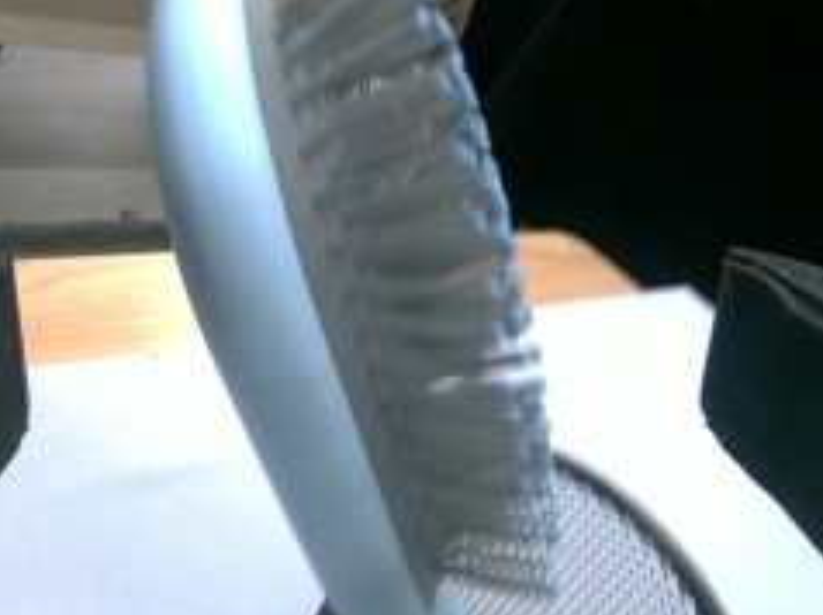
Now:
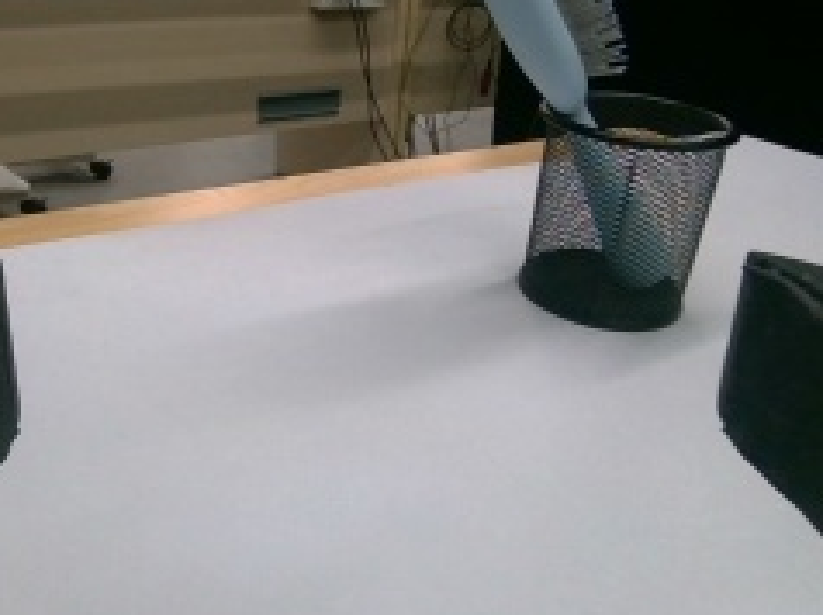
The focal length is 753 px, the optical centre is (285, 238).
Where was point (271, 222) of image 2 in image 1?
out of view
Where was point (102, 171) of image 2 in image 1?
out of view
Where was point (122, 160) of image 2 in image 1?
[19, 36]
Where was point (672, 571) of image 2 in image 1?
out of view
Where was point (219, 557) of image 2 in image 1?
out of view
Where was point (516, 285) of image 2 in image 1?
out of view
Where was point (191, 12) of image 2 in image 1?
out of view
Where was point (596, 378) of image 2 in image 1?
out of view
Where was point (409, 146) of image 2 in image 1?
hidden
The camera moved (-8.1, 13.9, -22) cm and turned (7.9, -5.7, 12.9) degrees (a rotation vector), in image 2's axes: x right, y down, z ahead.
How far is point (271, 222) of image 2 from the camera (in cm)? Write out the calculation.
Same point in image 1: out of view, so can't triangulate
Estimated depth: about 47.3 cm
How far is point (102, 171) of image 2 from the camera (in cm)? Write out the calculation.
Same point in image 1: out of view, so can't triangulate
Estimated depth: about 227.8 cm
